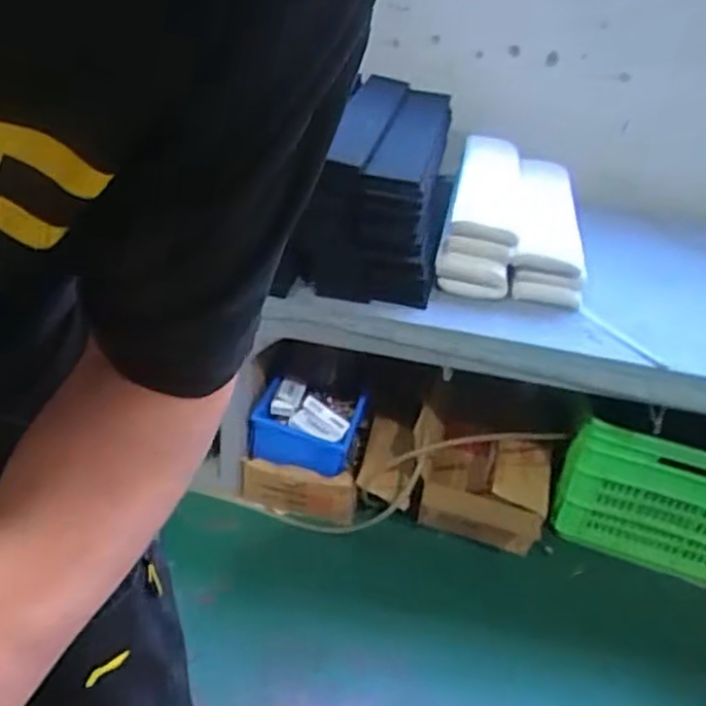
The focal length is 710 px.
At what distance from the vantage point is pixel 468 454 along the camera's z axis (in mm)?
1728

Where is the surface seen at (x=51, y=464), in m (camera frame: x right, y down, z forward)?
(-0.138, 0.051, 0.326)

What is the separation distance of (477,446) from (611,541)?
0.370m

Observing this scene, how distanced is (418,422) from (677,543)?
655 millimetres

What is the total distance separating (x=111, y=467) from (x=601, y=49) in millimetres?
1622

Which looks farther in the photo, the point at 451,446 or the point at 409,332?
the point at 451,446

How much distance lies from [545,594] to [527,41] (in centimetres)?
125.6

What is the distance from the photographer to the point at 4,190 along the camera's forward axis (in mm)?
279

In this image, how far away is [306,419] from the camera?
148.6cm

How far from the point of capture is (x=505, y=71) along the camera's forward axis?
5.457 ft

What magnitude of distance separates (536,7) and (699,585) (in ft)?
4.388

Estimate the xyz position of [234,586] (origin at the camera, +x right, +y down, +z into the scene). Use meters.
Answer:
(-0.225, 0.442, 1.351)

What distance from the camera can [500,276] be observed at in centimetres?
132.4

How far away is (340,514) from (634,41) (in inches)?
47.89

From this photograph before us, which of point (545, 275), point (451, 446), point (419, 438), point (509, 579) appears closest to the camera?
point (545, 275)

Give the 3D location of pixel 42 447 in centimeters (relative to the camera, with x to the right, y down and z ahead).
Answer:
(-14.5, 4.4, 33.4)

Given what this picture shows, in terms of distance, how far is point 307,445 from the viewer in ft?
4.947

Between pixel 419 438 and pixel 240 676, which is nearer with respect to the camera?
pixel 240 676

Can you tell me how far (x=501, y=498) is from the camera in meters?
1.568

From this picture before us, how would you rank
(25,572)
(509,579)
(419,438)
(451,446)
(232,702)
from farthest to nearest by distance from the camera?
1. (451,446)
2. (509,579)
3. (419,438)
4. (232,702)
5. (25,572)

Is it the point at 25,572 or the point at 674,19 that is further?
the point at 674,19

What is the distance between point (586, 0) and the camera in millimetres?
1578

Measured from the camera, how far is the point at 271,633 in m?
1.309
